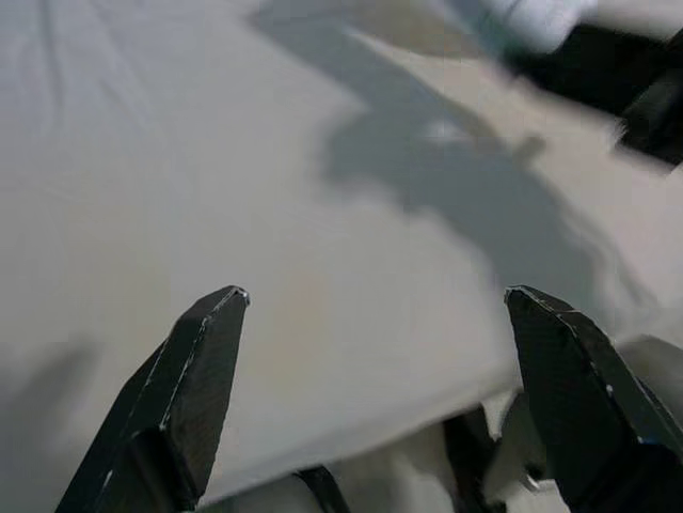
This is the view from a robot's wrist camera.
further back: pixel (186, 420) or pixel (456, 218): pixel (456, 218)
depth to pixel (580, 429) (meters): 0.076
sensor-to-pixel (59, 28) distance (meters): 0.272
farther from camera (pixel (430, 388) vs pixel (294, 136)): pixel (294, 136)
pixel (443, 79) depth value (meters): 0.280
pixel (443, 79) to pixel (59, 28) dist (meters): 0.240
